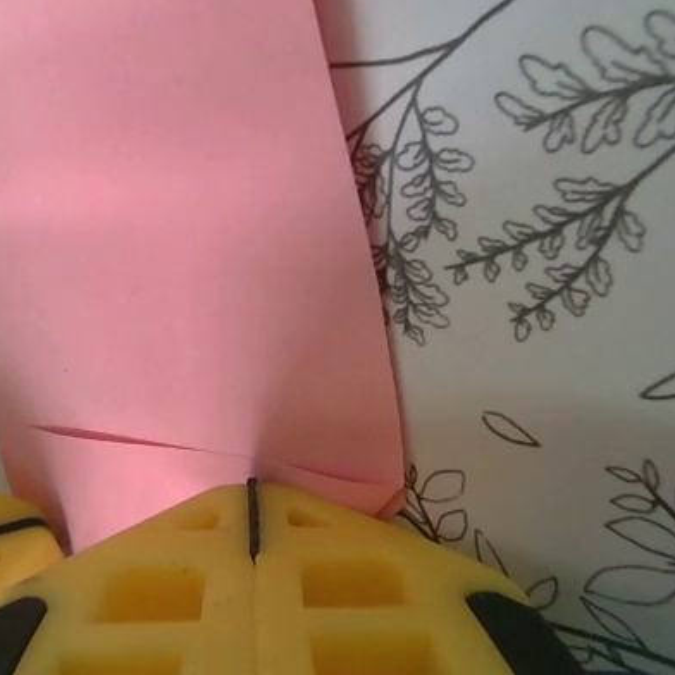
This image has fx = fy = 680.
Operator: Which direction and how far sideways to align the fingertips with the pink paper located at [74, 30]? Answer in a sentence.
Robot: Taken left-right from the claw, the pink paper located at [74, 30] is located 2 centimeters left.
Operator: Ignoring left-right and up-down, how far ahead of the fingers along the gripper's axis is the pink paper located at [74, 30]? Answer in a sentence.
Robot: Moving straight along its axis, the tool tip reaches the level of the pink paper located at [74, 30] after 2 centimeters.
